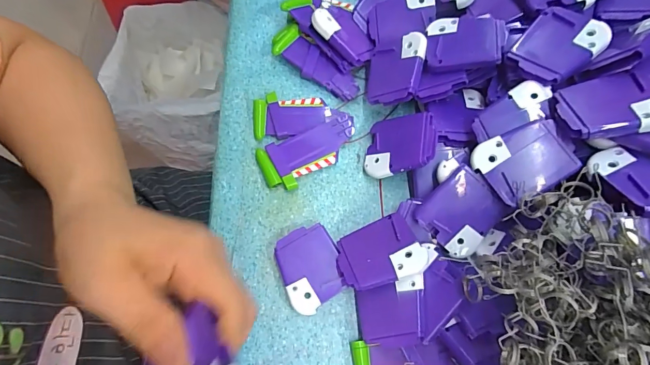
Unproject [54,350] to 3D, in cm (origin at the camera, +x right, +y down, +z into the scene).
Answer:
(-18.5, 11.5, 25.9)

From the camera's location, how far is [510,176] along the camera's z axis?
0.896ft

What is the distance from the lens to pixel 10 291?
0.701 feet

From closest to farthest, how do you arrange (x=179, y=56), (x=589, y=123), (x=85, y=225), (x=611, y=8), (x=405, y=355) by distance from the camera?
(x=85, y=225)
(x=589, y=123)
(x=405, y=355)
(x=611, y=8)
(x=179, y=56)

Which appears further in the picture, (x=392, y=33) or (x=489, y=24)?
(x=392, y=33)

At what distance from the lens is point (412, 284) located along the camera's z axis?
0.279 meters

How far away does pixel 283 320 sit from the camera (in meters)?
0.298

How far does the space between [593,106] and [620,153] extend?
0.036 meters

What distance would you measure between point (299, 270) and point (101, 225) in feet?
0.487

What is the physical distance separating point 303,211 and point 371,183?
0.066 meters

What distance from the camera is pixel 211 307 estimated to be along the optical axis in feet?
0.613

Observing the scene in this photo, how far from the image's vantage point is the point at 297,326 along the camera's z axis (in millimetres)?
297

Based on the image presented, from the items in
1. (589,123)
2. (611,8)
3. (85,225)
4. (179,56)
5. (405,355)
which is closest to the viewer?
(85,225)

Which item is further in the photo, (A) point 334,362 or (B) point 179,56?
(B) point 179,56

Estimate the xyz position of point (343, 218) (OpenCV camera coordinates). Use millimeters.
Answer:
(16, 31, 326)

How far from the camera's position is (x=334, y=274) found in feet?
0.985

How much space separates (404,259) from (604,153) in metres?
0.155

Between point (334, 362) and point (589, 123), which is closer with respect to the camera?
point (589, 123)

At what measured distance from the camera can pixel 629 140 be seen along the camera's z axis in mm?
250

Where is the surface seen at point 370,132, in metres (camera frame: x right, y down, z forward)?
(0.041, -0.046, 0.342)

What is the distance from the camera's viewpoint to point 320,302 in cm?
29.2

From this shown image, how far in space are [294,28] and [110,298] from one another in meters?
0.281

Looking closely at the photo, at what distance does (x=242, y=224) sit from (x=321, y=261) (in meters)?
0.075
